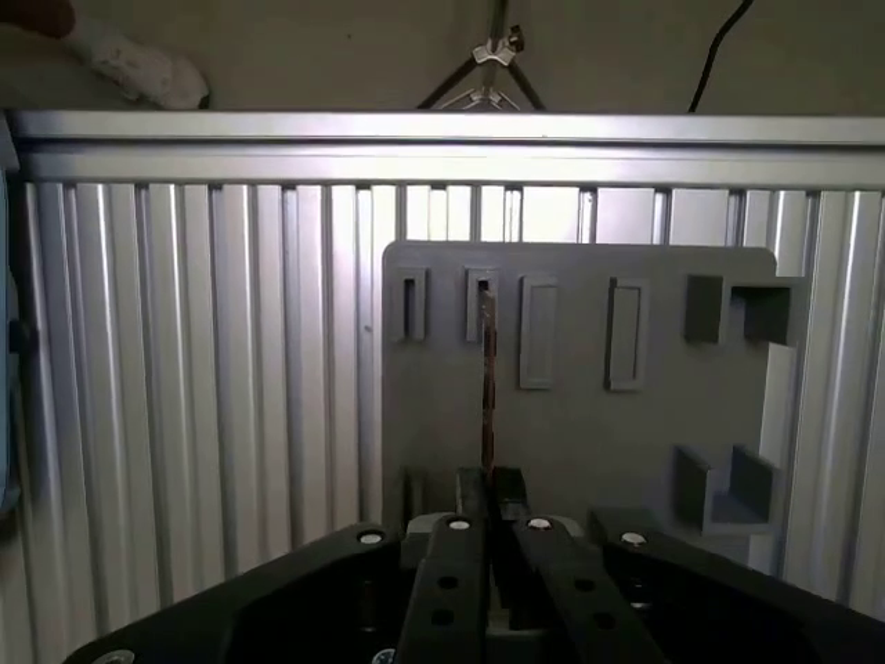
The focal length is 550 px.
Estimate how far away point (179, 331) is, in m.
0.299
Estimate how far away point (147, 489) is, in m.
0.311
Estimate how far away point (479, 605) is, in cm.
8.7
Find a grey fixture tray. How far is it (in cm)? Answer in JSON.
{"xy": [634, 346], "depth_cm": 28.2}
